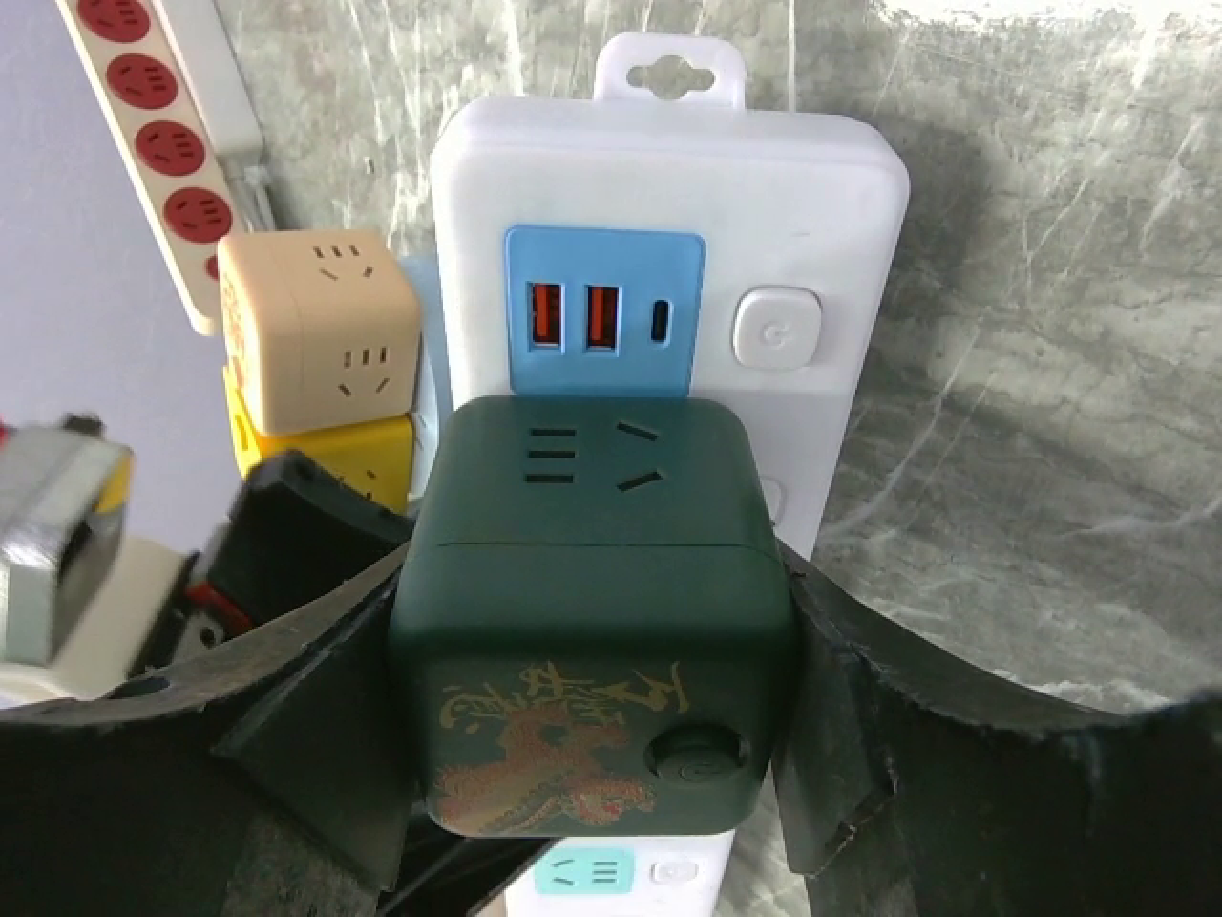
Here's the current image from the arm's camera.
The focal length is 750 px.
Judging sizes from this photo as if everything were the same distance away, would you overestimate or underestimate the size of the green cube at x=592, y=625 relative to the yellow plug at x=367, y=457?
Overestimate.
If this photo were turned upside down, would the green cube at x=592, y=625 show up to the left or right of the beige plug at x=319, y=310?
Left.
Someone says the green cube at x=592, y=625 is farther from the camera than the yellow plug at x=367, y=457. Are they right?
No.
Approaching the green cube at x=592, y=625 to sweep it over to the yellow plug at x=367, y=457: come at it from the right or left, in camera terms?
Right.
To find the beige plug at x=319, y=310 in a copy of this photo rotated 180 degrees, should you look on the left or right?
Right.
